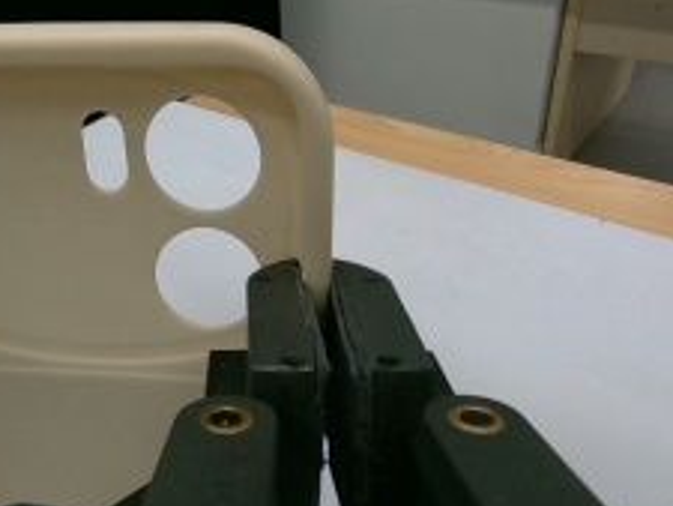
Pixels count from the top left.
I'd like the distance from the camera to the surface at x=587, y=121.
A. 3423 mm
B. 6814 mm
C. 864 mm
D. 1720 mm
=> D
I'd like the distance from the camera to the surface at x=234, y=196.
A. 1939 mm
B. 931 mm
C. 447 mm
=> C
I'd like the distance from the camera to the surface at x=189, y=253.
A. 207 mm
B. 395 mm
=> B
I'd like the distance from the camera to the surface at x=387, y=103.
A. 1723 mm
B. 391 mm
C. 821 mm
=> A
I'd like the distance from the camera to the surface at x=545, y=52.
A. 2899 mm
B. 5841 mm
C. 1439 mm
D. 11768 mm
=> C
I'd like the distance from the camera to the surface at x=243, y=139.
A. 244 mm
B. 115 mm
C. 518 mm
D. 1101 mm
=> C
